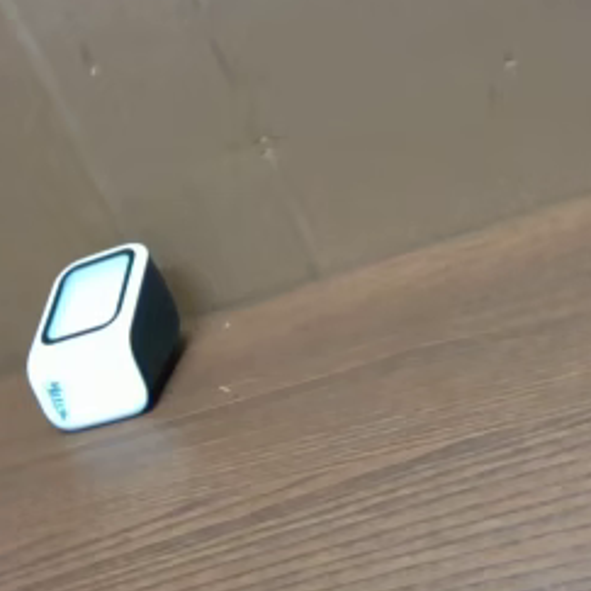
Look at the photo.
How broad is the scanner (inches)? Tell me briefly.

Maybe 4.8 inches.

